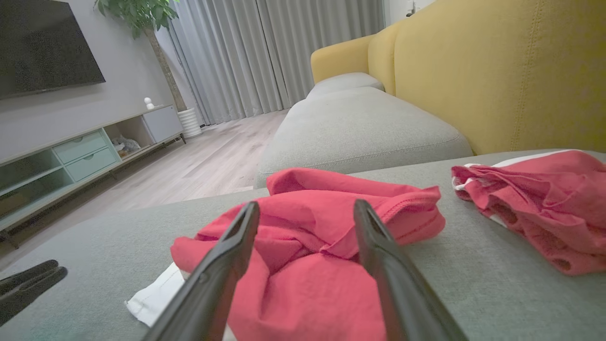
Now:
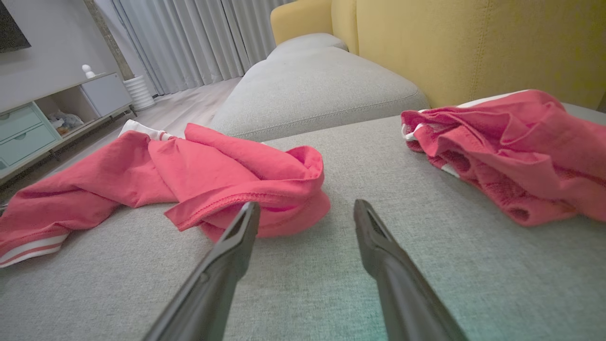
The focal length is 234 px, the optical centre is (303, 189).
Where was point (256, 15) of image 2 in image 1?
[297, 56]
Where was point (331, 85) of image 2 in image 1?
[374, 128]
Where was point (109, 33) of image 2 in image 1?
[169, 72]
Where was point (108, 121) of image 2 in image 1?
[160, 147]
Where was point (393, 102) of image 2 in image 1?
[435, 145]
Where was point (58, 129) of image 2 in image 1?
[119, 152]
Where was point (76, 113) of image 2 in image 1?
[135, 139]
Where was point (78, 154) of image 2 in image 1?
[133, 175]
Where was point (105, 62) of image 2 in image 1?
[163, 96]
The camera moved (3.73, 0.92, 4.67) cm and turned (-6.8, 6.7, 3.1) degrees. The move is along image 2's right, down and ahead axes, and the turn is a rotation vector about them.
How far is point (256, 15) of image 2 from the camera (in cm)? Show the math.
Match in image 1: (297, 56)
Lens distortion: small
Corrected for the turn = (297, 56) rotated by (6.8, -6.7, -3.1) degrees = (259, 16)
Parallax in x = 259 - 256 = 3 px, too small to triangulate
Depth by eye ≈ 292.9 cm
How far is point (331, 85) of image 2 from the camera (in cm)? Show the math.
Match in image 1: (374, 128)
Lens distortion: small
Corrected for the turn = (374, 128) rotated by (6.8, -6.7, -3.1) degrees = (343, 96)
Parallax in x = 343 - 331 = 12 px
Pixels from centre = 343 - 303 = 40 px
Depth = (focal length · move right - pixels from centre · move ahead) / parallax = (234 · 3.73 - 40 · 4.67) / 12 = (872.82 - 186.8) / 12 = 686.02 / 12 = 57.2 cm
